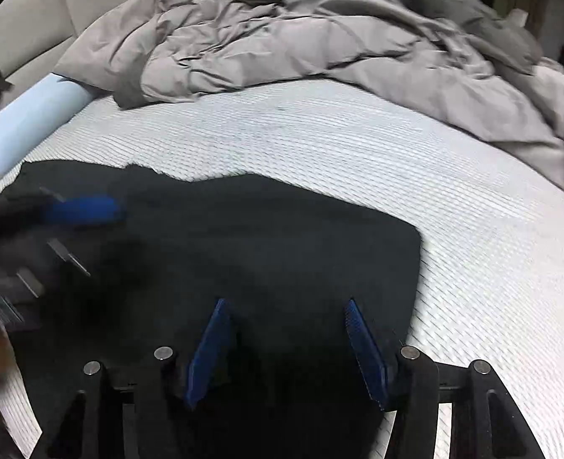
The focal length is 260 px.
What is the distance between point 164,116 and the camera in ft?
1.34

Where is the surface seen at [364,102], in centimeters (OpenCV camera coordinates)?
(14.1, -22.1, 39.5)

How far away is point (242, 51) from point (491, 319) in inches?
23.00

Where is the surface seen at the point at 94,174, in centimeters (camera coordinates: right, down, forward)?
(-23.9, -7.3, 26.4)

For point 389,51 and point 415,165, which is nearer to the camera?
point 415,165

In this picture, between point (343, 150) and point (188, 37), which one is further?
point (188, 37)

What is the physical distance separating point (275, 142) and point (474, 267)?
10.32 inches

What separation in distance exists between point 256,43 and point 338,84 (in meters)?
0.20

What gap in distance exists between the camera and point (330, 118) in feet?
1.16

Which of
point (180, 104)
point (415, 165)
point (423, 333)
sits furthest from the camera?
point (180, 104)

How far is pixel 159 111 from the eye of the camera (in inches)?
16.89

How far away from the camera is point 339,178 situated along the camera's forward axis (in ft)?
0.84

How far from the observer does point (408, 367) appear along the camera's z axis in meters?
0.07

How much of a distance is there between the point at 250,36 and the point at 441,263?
22.61 inches

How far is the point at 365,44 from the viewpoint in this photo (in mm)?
404

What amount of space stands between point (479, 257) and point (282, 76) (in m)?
0.46

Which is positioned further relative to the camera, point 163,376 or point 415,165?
point 415,165

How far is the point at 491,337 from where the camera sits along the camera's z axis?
0.14 meters

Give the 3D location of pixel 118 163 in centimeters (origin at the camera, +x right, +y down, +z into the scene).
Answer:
(-23.1, -9.5, 30.9)

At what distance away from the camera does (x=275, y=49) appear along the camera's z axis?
1.422ft

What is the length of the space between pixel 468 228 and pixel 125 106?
0.66m

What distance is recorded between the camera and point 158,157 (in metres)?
0.31

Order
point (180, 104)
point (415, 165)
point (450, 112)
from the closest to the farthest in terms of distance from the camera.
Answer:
point (415, 165), point (450, 112), point (180, 104)
